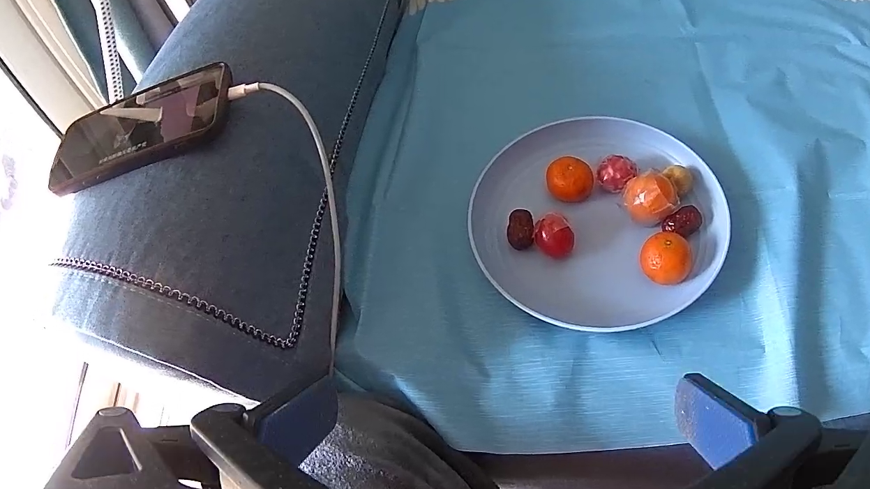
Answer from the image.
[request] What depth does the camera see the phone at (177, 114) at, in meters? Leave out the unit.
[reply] 0.296
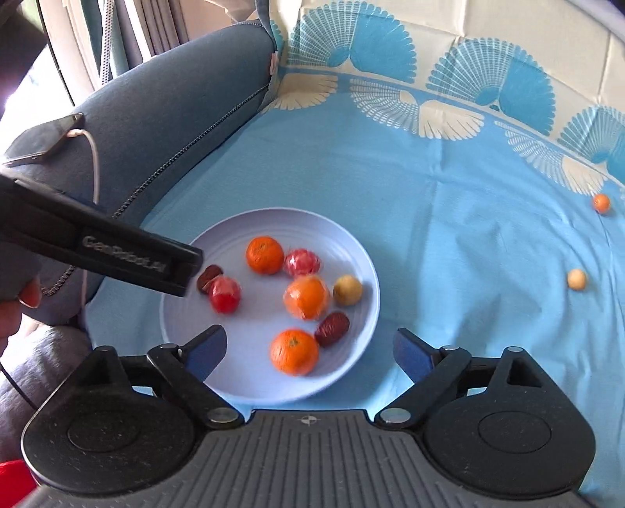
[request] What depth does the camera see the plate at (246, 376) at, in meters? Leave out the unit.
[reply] 0.225
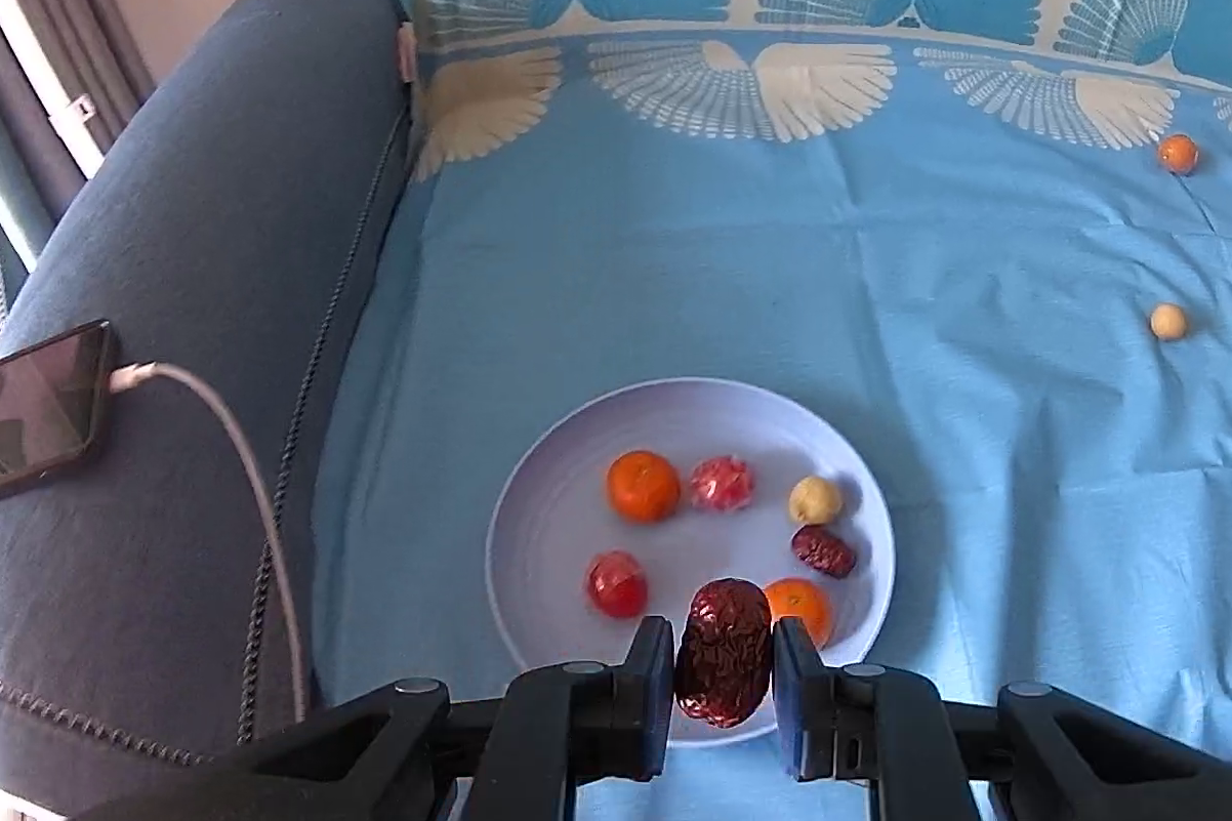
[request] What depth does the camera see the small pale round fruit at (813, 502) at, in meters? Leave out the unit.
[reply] 0.380
